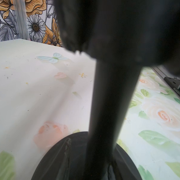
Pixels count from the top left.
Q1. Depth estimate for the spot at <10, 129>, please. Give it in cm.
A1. 14.4cm

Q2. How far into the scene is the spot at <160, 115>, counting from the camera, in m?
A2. 0.216m

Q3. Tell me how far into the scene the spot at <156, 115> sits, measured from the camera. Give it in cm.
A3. 21.4cm

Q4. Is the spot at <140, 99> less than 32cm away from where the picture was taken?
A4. yes

